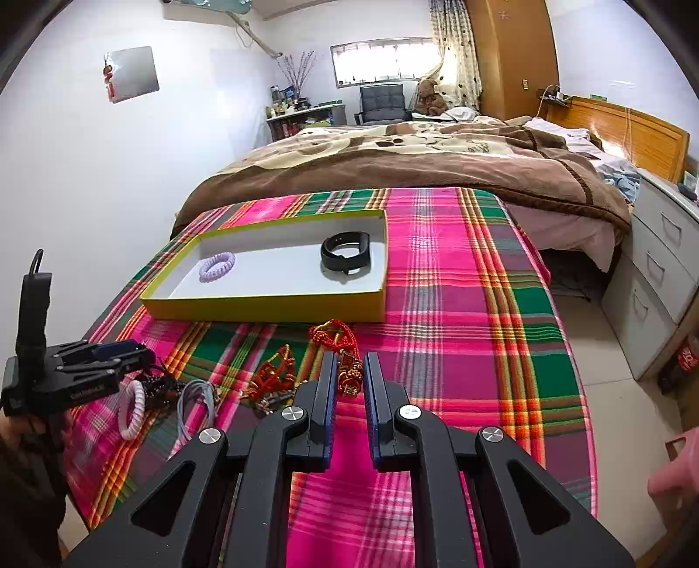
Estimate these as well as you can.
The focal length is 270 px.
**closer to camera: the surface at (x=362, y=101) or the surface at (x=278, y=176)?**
The surface at (x=278, y=176)

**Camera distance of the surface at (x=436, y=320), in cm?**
20.7 centimeters

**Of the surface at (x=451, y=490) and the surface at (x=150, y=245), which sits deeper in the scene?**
The surface at (x=150, y=245)

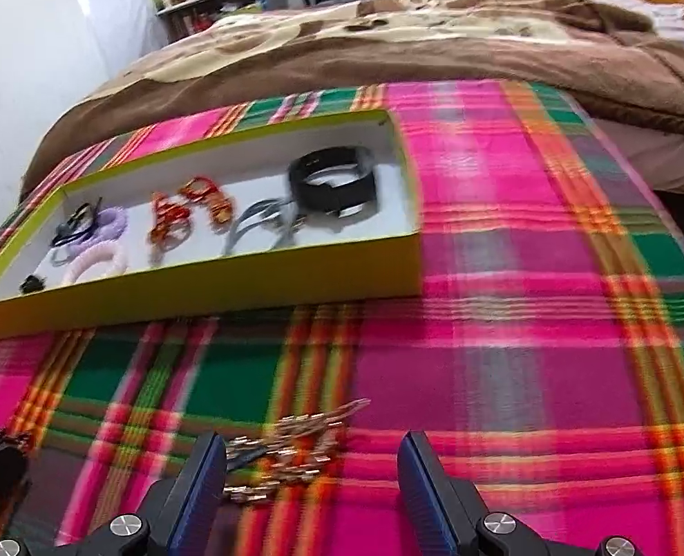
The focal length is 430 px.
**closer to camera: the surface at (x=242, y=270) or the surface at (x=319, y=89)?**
The surface at (x=242, y=270)

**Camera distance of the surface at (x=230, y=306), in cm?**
18.8 centimeters

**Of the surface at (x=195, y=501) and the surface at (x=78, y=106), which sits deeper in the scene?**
The surface at (x=78, y=106)

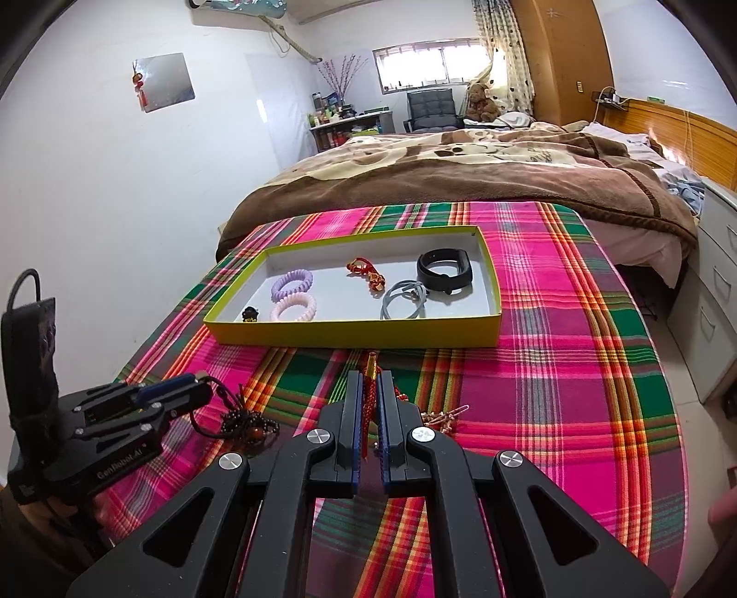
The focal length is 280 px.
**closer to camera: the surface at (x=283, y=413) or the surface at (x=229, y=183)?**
The surface at (x=283, y=413)

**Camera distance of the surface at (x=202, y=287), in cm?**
39.9 centimeters

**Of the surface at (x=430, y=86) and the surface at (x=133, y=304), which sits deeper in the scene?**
The surface at (x=430, y=86)

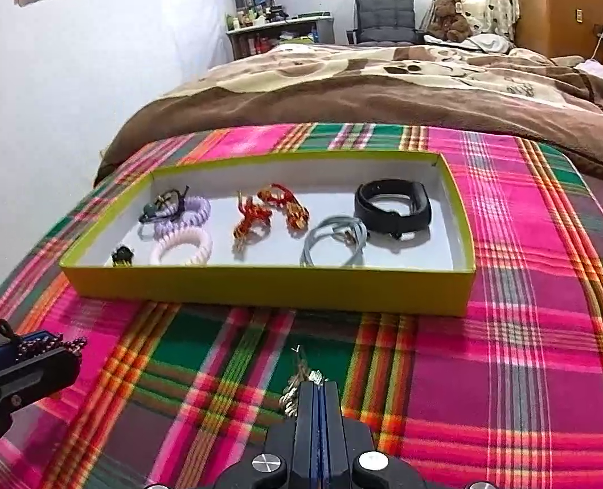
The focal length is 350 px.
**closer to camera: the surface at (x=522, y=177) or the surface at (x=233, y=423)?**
The surface at (x=233, y=423)

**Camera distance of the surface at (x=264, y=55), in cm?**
141.6 centimeters

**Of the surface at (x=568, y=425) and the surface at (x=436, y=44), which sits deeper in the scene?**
The surface at (x=436, y=44)

